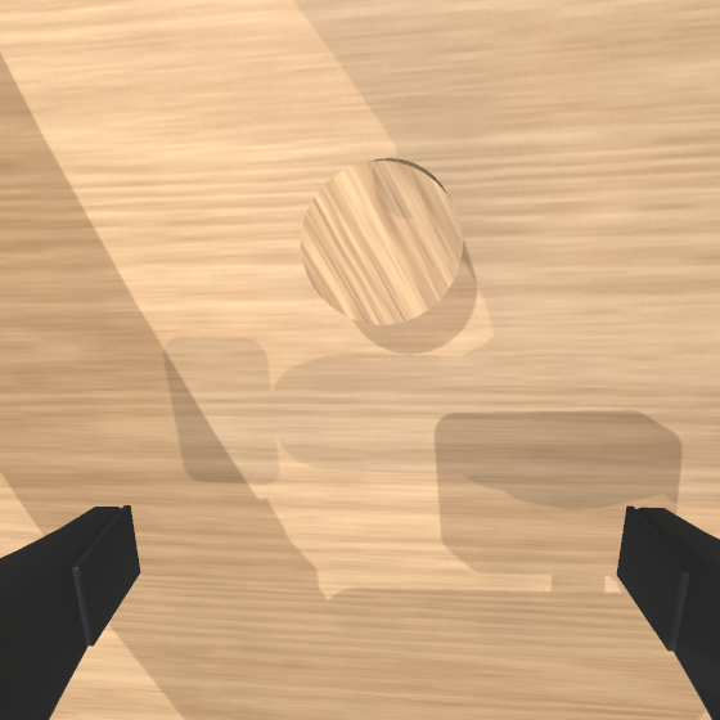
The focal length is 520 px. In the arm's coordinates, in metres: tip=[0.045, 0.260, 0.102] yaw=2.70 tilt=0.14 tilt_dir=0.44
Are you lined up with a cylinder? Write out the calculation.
Cylinder: at (382, 242)
Where the gripper would land: (390, 418)
Error right in the image ≈ 0.000 m
Error up in the image ≈ 0.062 m
Image right, in the arm's axes = (cos(yaw), sin(yaw)) = (cos(2.70), sin(2.70)) = (-0.904, 0.427)
Image up, in the arm's axes = (-sin(yaw), cos(yaw)) = (-0.427, -0.904)
Move = error right × image right + error up × image up = 0.000 × (-0.904, 0.427) + 0.062 × (-0.427, -0.904) = (-0.026, -0.056) m
Target = tip + move = (0.045, 0.260) + (-0.026, -0.056) = (0.019, 0.204) m
Distance to move = √((-0.026)² + (-0.056)²) = 0.062 m
Lined up (within 0.02 m)? 0.062 ≥ 0.02, so no
